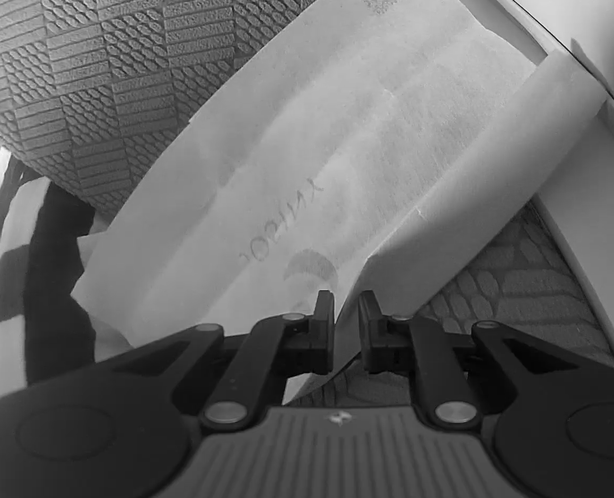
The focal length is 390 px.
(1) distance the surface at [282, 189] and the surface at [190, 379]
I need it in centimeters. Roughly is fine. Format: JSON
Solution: {"answer_cm": 18}
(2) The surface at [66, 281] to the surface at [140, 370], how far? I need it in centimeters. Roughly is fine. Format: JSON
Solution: {"answer_cm": 36}
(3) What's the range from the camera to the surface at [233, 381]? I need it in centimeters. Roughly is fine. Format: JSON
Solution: {"answer_cm": 7}
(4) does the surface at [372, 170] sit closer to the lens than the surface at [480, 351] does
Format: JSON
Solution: {"answer": false}
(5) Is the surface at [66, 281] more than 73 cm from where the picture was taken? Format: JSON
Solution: {"answer": false}
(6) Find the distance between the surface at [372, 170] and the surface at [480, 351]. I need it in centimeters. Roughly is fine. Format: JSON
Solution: {"answer_cm": 14}
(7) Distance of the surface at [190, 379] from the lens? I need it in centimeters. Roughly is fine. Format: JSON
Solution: {"answer_cm": 7}
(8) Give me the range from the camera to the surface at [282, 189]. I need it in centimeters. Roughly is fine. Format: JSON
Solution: {"answer_cm": 24}
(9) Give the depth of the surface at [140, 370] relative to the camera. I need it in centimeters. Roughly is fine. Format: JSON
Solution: {"answer_cm": 8}
